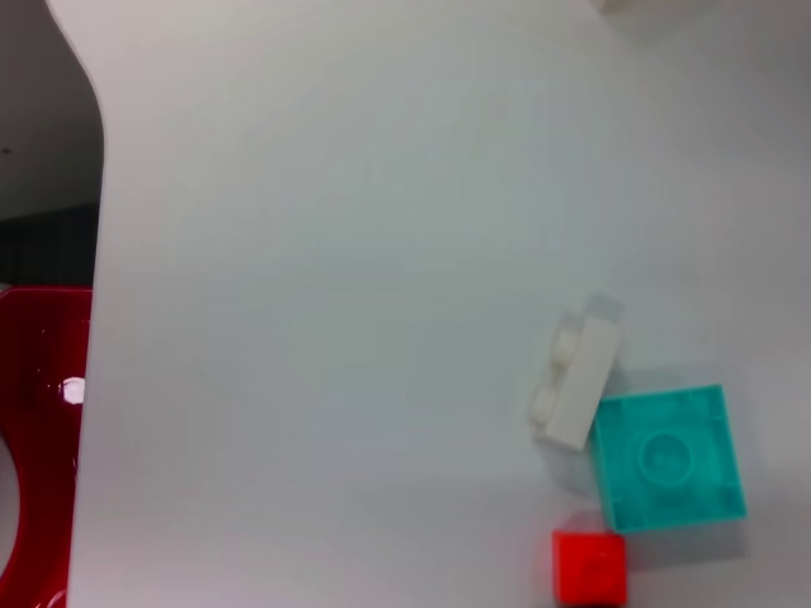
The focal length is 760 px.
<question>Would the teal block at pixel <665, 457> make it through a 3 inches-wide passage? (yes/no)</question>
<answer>Yes.</answer>
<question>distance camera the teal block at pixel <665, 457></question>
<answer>Roughly 7.3 inches.</answer>
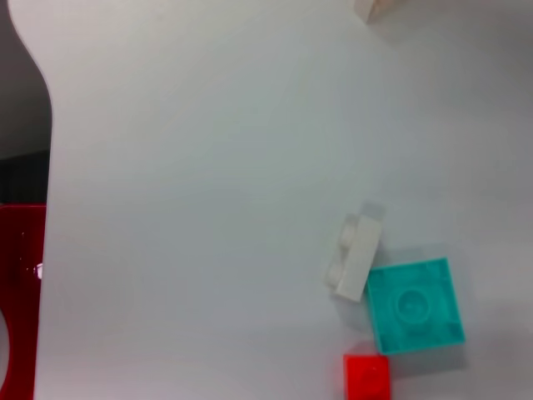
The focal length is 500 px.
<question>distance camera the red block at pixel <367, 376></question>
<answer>Roughly 7.4 inches.</answer>
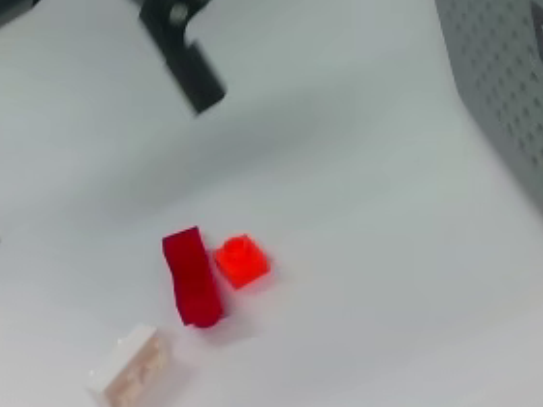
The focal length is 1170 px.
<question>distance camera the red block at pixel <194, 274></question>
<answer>Roughly 17.0 inches.</answer>
